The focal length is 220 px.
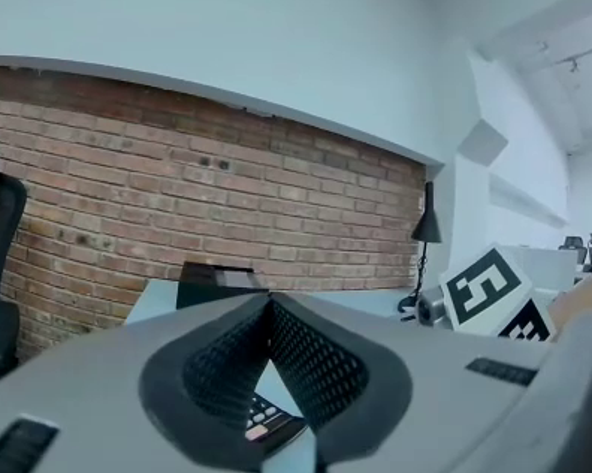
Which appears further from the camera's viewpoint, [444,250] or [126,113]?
[444,250]

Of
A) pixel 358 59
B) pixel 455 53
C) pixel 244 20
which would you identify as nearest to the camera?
pixel 244 20

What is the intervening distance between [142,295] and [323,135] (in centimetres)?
85.8

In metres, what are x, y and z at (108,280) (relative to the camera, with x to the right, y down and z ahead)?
(-0.625, 0.183, 0.633)

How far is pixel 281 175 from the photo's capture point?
0.819 metres

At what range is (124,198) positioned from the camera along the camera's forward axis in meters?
0.618

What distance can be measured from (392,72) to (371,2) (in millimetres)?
438

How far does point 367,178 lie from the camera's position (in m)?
0.975

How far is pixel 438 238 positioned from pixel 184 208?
0.901m

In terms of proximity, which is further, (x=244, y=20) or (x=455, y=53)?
(x=455, y=53)

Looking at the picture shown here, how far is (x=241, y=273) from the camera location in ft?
2.488

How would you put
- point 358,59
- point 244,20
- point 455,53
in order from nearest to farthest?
point 244,20 → point 358,59 → point 455,53

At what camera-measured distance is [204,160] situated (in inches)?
27.62

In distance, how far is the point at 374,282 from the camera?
106.7 centimetres

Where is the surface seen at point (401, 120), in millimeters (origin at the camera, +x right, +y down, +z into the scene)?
(476, -483, 860)

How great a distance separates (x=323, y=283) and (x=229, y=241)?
1.393 ft

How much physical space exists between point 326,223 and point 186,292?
1.916 feet

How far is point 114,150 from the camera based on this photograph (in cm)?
57.4

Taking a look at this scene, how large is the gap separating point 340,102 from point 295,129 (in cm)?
20.3

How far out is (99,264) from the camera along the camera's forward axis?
0.614m

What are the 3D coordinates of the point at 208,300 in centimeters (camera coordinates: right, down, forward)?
(-22.4, 17.4, 57.4)

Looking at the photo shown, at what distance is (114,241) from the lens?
625mm

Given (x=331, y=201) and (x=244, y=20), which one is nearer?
(x=244, y=20)
